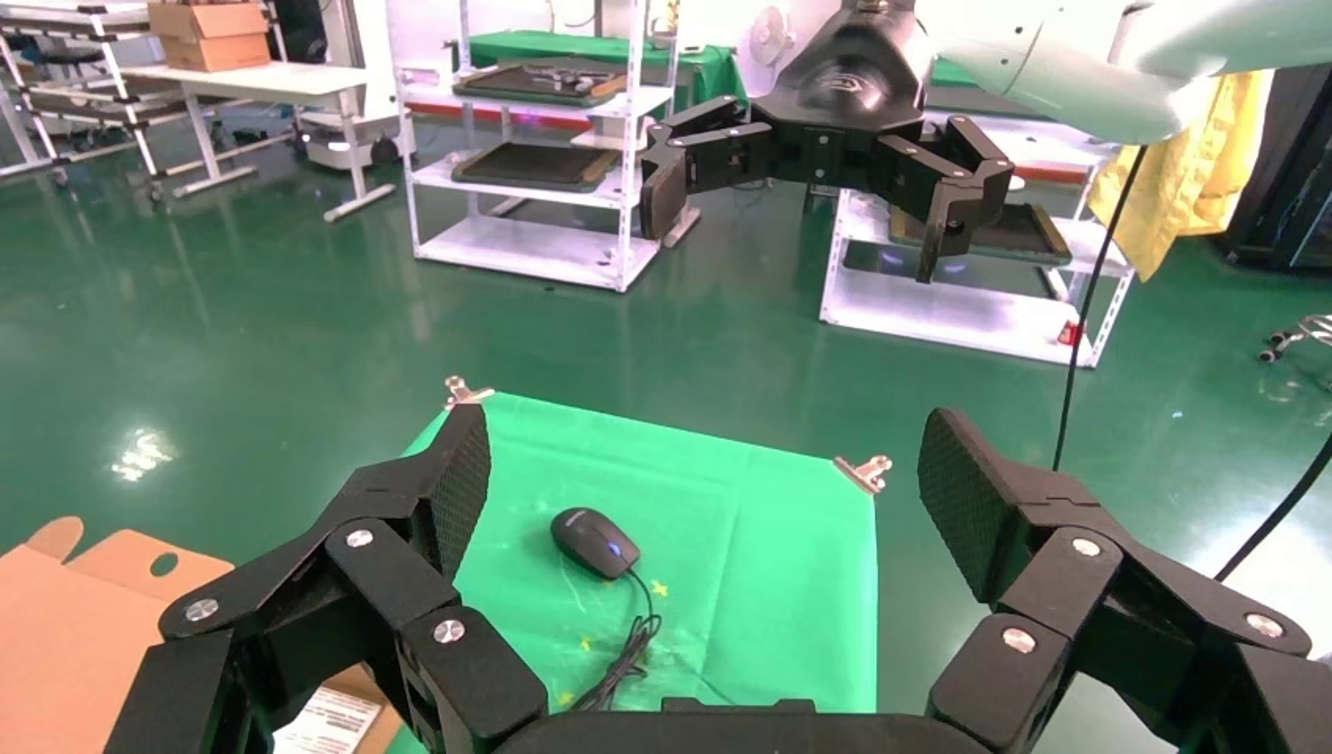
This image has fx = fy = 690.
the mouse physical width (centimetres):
5.4
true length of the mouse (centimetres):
9.6
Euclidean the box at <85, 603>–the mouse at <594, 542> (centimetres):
45.5
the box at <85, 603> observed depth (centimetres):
60.0
